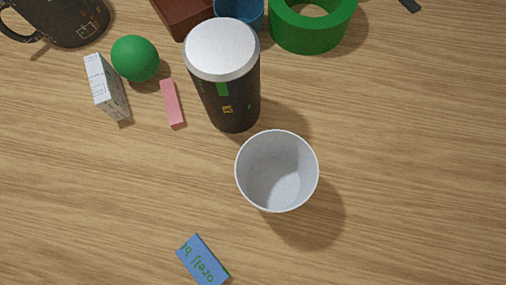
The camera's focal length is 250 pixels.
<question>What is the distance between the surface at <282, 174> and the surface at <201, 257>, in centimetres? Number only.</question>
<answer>12.2</answer>
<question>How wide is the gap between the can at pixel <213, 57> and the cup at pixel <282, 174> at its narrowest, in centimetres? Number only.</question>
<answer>3.4</answer>
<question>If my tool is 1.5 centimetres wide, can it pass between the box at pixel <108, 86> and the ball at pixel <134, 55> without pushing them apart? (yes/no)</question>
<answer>no</answer>
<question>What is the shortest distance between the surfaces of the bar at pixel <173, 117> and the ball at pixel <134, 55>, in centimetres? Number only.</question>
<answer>0.9</answer>
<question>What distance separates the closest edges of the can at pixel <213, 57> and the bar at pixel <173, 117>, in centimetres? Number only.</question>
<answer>3.1</answer>
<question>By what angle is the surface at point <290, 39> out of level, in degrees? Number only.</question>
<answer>90</answer>
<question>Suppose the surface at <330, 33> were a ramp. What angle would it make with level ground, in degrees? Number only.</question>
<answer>90</answer>
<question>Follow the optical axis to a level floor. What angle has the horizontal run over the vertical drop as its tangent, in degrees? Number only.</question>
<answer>20</answer>
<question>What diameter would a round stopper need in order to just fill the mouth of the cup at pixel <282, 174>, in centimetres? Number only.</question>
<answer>7.1</answer>
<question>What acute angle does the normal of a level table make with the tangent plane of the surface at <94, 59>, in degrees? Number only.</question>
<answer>90</answer>
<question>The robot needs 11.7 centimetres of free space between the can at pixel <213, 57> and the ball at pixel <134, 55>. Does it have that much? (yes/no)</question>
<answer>no</answer>
